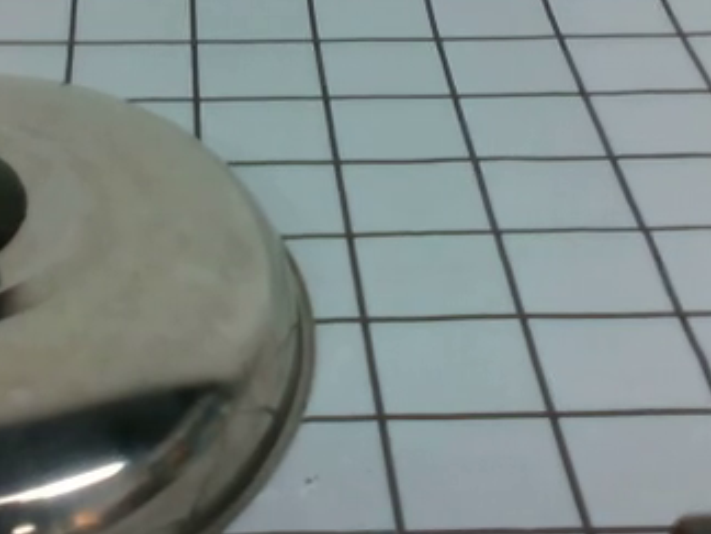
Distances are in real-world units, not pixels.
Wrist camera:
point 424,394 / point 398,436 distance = 1.9 centimeters
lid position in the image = 82,337
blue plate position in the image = can't see any blue plate
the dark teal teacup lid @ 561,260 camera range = dark teal teacup lid not visible
